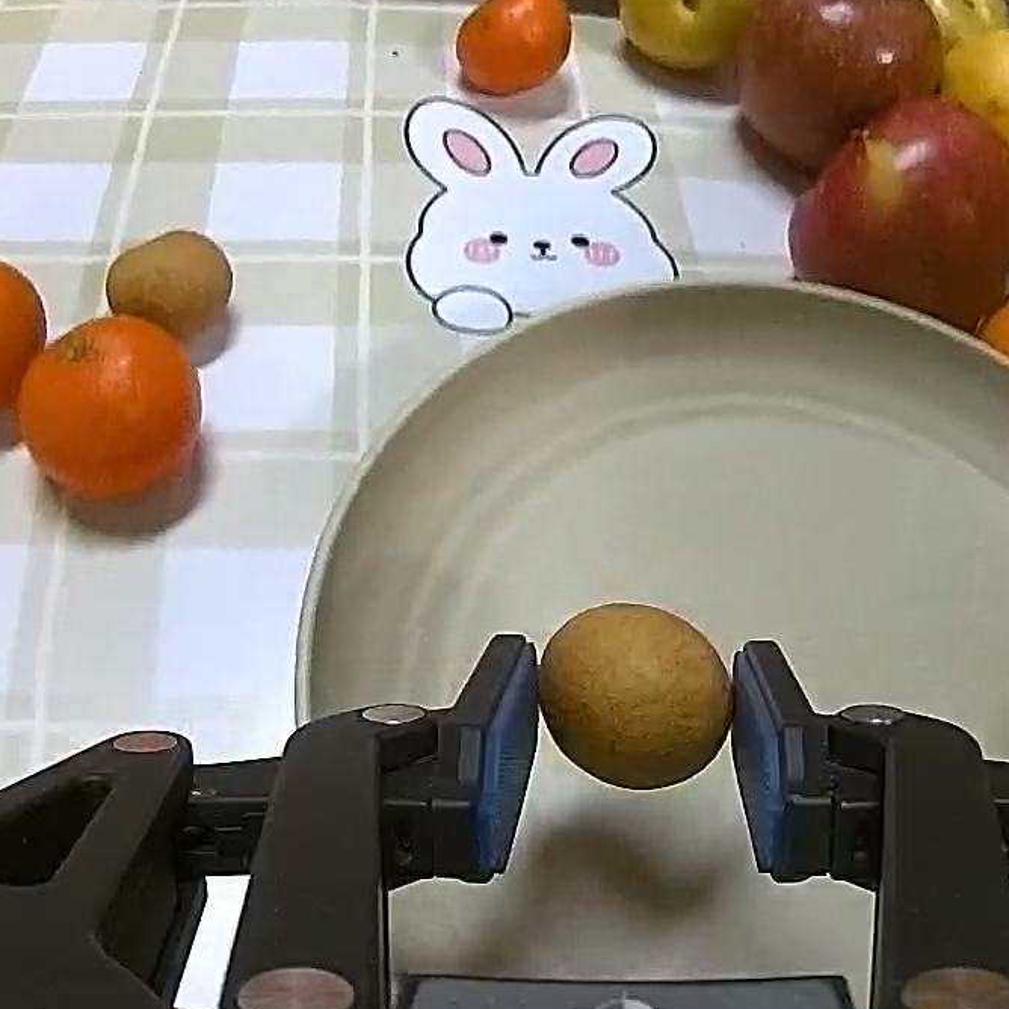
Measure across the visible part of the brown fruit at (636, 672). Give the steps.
Real size ≈ 2.6 cm
Opposite edges: (636, 603), (636, 790)
Apparent size = 790 - 603 = 187 px
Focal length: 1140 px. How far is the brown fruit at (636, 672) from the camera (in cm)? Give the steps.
Distance = focal length * real size / apparent size = 1140 * 2.6 / 187 = 15.9 cm
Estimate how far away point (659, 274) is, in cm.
30.1
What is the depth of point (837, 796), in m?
0.10
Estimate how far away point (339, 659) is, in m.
0.19
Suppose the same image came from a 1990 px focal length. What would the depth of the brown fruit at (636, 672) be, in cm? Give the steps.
Distance = focal length * real size / apparent size = 1990 * 2.6 / 187 = 27.7 cm
